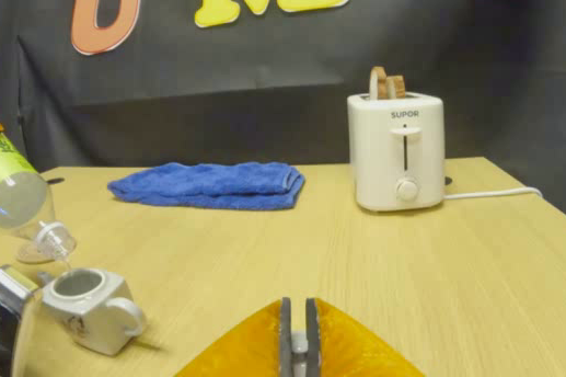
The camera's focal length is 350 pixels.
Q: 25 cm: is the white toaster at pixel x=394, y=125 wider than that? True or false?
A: false
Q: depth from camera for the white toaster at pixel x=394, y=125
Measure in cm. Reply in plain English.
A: The z-distance from the camera to the white toaster at pixel x=394, y=125 is 42.3 cm.
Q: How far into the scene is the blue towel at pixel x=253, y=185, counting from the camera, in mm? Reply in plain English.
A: The z-distance from the camera to the blue towel at pixel x=253, y=185 is 543 mm.
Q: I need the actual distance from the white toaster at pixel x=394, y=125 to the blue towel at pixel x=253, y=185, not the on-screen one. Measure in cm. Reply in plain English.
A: The direct distance between the white toaster at pixel x=394, y=125 and the blue towel at pixel x=253, y=185 works out to 24.8 cm.
